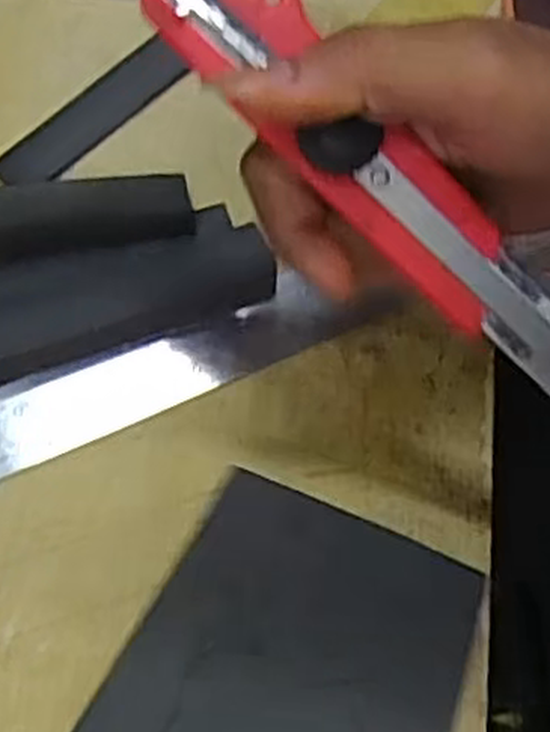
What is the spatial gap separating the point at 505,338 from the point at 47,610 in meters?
0.156

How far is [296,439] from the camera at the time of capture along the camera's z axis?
32.5 centimetres

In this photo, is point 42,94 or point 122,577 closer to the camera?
point 122,577

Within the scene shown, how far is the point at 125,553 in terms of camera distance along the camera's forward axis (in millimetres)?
303

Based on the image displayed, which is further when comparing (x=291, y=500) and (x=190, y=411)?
(x=190, y=411)

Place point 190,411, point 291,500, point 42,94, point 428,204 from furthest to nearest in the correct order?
point 42,94, point 190,411, point 291,500, point 428,204

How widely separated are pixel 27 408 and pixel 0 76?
0.500ft

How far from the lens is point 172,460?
1.041 feet

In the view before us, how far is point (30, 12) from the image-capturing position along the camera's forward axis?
1.327ft

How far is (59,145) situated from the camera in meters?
0.369

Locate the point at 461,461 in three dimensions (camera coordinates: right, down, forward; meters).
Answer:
(0.061, 0.030, 0.323)

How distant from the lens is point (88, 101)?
1.235 feet

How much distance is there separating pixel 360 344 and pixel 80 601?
0.124 meters

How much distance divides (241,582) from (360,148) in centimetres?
12.2

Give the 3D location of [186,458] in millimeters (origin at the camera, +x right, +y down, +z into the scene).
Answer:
(-29, 29, 318)

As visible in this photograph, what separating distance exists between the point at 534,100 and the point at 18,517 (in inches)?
7.83

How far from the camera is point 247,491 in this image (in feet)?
0.954

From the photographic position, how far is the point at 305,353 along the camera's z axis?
13.30 inches

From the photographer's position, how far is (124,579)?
0.299 meters

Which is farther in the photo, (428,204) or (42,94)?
(42,94)

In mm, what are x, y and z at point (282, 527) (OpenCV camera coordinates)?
(2, 45, 285)

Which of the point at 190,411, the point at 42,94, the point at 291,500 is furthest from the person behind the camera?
the point at 42,94

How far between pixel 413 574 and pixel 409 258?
0.089 meters
